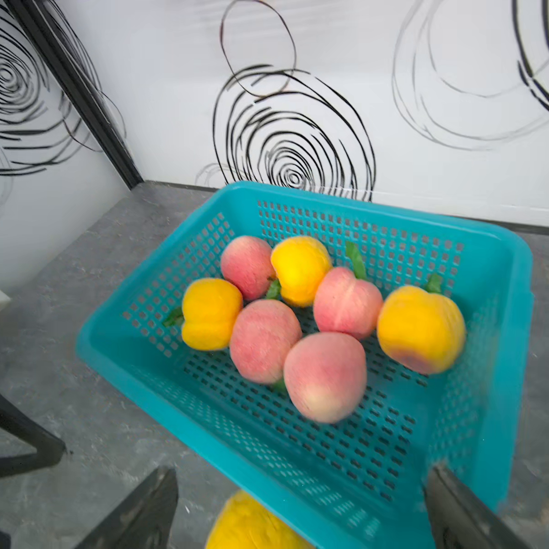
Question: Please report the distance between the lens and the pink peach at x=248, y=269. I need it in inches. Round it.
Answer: Approximately 14 inches.

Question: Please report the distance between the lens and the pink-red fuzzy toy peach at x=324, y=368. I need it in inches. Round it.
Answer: Approximately 10 inches.

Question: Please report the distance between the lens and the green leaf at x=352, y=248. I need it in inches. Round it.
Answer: Approximately 12 inches.

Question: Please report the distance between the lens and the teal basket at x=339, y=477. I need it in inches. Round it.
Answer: Approximately 11 inches.

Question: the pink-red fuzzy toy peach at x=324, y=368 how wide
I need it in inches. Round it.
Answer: My estimate is 3 inches.

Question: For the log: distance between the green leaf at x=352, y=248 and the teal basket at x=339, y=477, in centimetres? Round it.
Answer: Looks like 19 centimetres.

